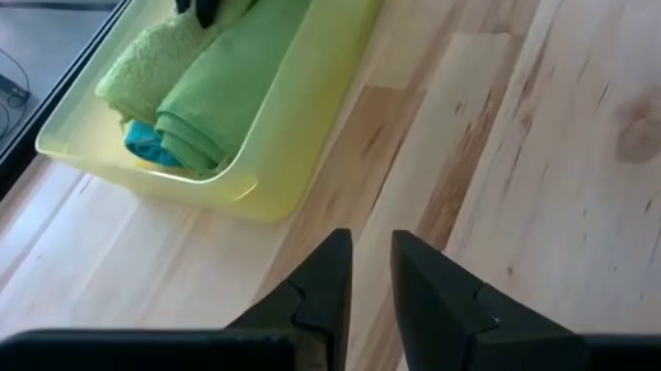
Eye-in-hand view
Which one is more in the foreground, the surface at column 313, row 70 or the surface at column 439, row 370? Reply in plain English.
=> Between the surface at column 313, row 70 and the surface at column 439, row 370, the one closer to the camera is the surface at column 439, row 370.
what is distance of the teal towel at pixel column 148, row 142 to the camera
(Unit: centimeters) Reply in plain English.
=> The teal towel at pixel column 148, row 142 is at a depth of 25.9 cm.
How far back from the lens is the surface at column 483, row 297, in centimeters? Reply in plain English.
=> The estimated depth of the surface at column 483, row 297 from the camera is 6.9 cm.
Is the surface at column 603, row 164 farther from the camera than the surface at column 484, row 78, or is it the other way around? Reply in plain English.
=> Between the surface at column 484, row 78 and the surface at column 603, row 164, the one that lies farther from the camera is the surface at column 484, row 78.
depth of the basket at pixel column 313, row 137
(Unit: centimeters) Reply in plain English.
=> From where the picture was taken, the basket at pixel column 313, row 137 is about 24.1 cm away.
